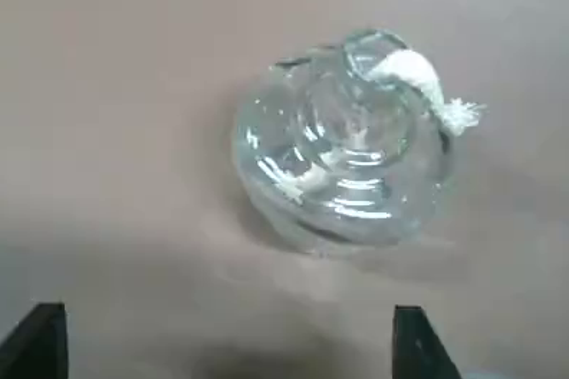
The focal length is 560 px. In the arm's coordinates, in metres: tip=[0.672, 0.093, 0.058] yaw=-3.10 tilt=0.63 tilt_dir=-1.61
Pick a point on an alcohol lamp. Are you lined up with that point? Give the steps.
Alcohol lamp: at (348, 147)
Where the gripper would land if it went straight down: (234, 343)
Gap right in the image ≈ 0.041 m
Gap up in the image ≈ 0.064 m
Image right, in the arm's axes = (cos(yaw), sin(yaw)) = (cos(-3.10), sin(-3.10)) = (-0.999, -0.042)
Image up, in the arm's axes = (-sin(yaw), cos(yaw)) = (0.042, -0.999)
Move = gap right × image right + gap up × image up = 0.041 × (-0.999, -0.042) + 0.064 × (0.042, -0.999) = (-0.038, -0.066) m
Goal = tip + move = (0.672, 0.093) + (-0.038, -0.066) = (0.634, 0.027) m
Length of the move = √((-0.038)² + (-0.066)²) = 0.076 m
Lined up (within 0.02 m)? 0.076 ≥ 0.02, so no
